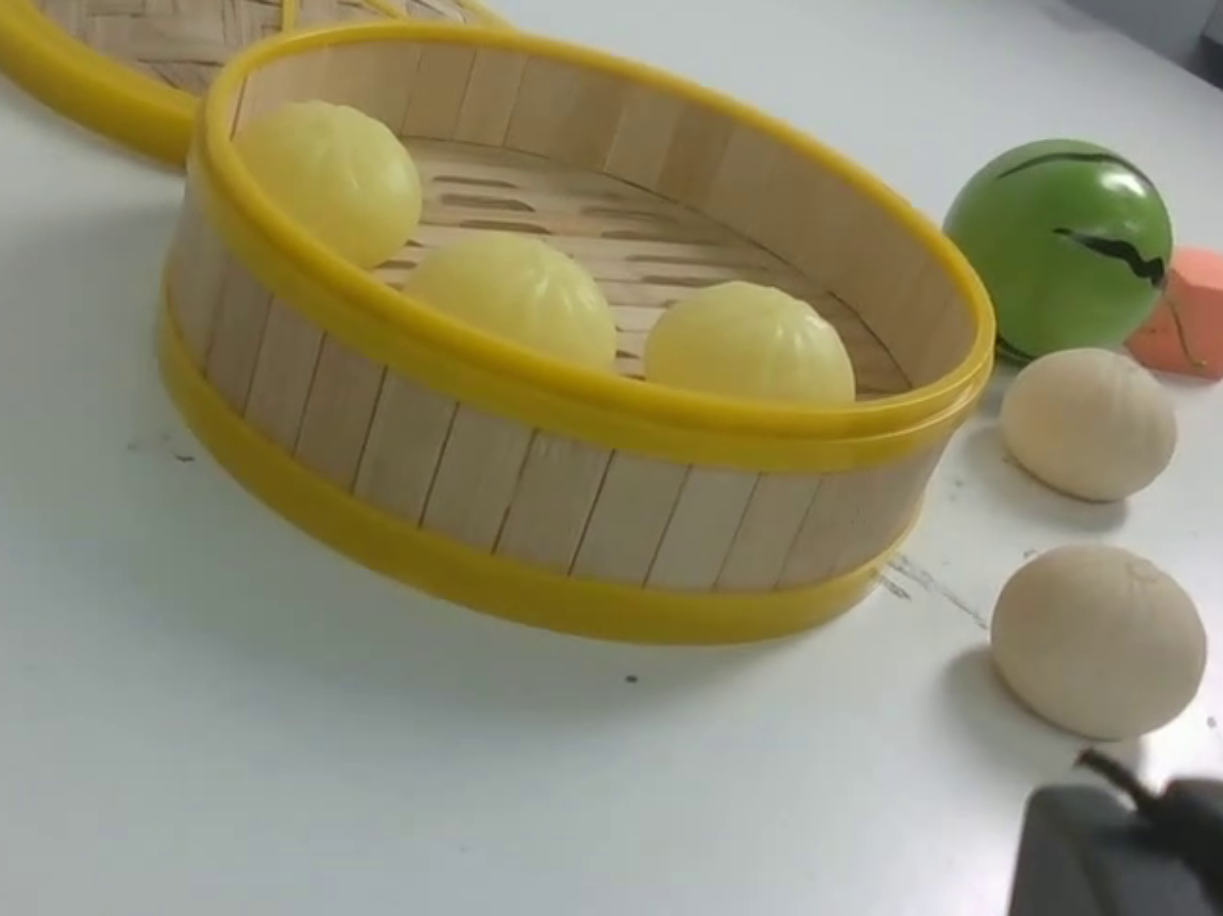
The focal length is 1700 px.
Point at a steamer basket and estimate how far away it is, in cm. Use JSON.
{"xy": [598, 504], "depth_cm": 38.7}
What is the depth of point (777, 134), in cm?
53.6
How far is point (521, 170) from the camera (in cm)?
54.9
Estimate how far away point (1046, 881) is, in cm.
10.8
